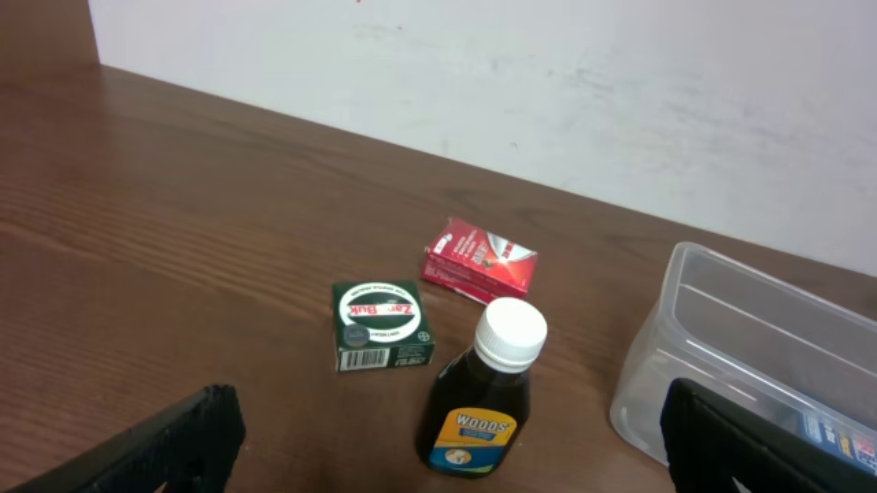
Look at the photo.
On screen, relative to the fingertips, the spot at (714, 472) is lower.
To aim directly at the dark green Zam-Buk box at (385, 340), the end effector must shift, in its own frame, down.
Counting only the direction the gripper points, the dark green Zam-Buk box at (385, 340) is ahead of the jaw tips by 16.0 cm.
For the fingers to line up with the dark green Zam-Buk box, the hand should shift 3.6 cm to the left.
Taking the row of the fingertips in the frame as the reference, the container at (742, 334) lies above it.
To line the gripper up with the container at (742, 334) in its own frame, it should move 21.2 cm to the right and 12.0 cm down.
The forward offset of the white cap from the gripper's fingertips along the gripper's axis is 8.9 cm.
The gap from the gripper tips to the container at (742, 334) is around 30.4 cm.
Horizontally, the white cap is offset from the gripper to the right.
